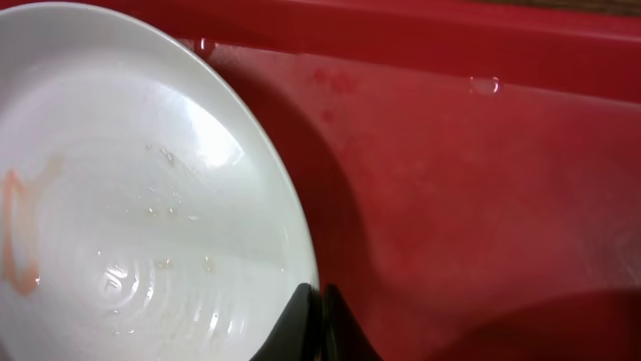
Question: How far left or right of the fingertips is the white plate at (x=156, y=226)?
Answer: 5.8 centimeters to the left

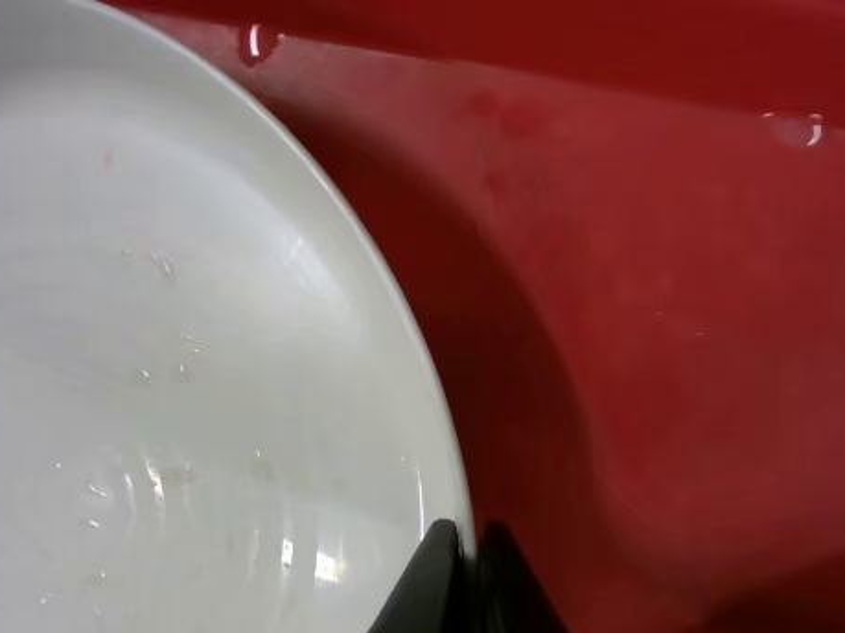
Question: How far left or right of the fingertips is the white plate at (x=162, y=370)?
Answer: 6.0 centimeters to the left

